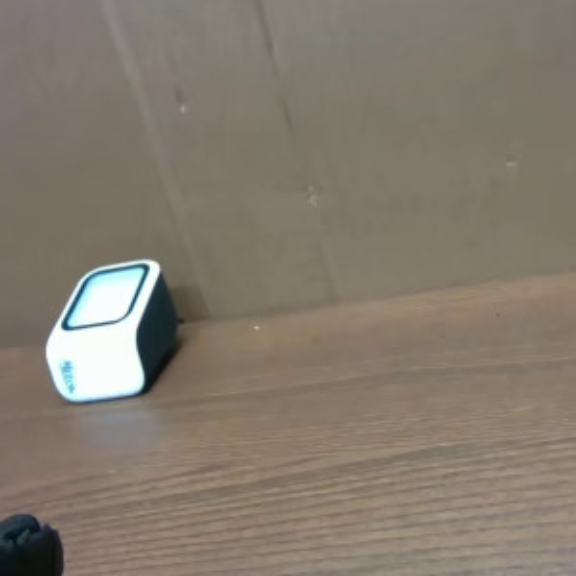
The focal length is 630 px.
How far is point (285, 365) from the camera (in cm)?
55.6
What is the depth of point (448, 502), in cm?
36.2
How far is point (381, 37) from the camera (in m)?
0.540
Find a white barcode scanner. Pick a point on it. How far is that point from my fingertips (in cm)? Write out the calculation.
Where the fingertips would meet: at (377, 550), depth ≈ 9.5 cm
White barcode scanner: at (112, 342), depth ≈ 54.3 cm
Forward = object depth − fingertip depth = 54.3 − 9.5 = 44.8 cm
Right of the fingertips ≈ -23.2 cm
Down from the fingertips ≈ -1.7 cm
Total distance = √(forward² + right² + down²) = √(44.8² + (-23.2)² + (-1.7)²) = 50.5 cm
